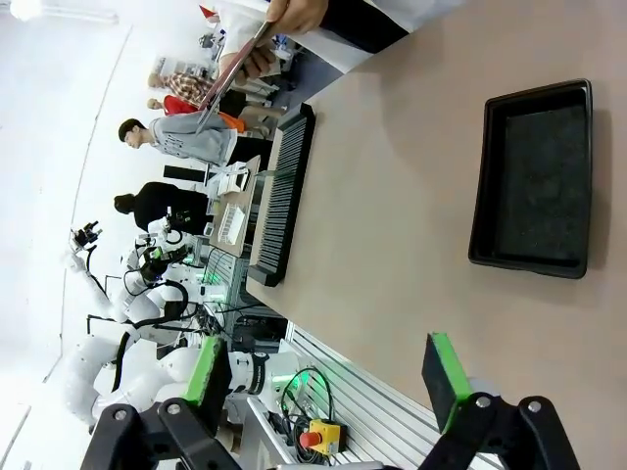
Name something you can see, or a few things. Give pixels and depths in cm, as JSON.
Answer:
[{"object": "black tray", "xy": [536, 181], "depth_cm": 30.5}]

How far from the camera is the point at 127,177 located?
445.0 cm

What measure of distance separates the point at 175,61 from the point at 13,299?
14.005 ft

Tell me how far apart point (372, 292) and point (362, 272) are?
0.044m

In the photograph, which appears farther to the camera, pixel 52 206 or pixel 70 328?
pixel 70 328

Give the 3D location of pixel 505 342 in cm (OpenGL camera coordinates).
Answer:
(19.6, -10.3, -31.7)

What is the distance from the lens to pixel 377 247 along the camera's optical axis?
55.3 centimetres

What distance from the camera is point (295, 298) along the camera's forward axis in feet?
2.618

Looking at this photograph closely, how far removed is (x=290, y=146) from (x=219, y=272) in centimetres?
157.8

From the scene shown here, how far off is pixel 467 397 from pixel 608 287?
0.245 m

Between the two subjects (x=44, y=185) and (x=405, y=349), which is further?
(x=44, y=185)

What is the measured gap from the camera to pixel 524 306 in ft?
1.002

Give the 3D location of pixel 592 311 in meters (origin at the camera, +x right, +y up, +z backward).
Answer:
(0.244, -0.061, -0.237)

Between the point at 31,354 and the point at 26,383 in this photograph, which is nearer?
the point at 26,383

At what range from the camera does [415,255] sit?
470 mm

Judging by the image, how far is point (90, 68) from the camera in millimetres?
3811

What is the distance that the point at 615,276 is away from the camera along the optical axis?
22.2cm

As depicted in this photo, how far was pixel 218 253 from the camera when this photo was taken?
98.58 inches
